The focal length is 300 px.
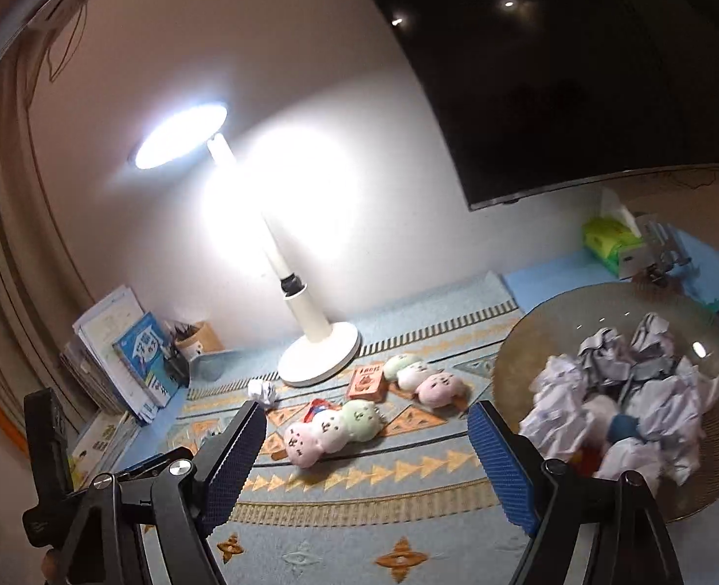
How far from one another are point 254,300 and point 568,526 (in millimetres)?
616

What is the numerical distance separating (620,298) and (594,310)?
1.43 inches

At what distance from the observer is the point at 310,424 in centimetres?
30.4

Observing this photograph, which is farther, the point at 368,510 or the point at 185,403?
the point at 185,403

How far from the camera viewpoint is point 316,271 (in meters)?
0.55

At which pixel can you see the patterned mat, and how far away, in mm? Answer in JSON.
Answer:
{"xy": [342, 486], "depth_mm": 261}

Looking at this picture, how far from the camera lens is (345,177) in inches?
18.56

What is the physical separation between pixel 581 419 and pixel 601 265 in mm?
373

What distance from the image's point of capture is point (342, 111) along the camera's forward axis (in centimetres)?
42.0

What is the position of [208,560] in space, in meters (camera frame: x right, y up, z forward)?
(-0.031, -0.052, 0.036)

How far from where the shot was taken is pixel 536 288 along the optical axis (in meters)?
0.42

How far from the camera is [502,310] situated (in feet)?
1.34

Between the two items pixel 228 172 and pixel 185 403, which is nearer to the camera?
pixel 228 172

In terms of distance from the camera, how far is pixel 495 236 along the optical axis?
47.5cm

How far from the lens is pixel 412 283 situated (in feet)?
1.75

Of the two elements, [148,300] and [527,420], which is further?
[148,300]

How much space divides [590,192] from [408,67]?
374 millimetres

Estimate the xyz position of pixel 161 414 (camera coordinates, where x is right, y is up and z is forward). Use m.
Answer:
(-0.482, -0.278, 0.571)
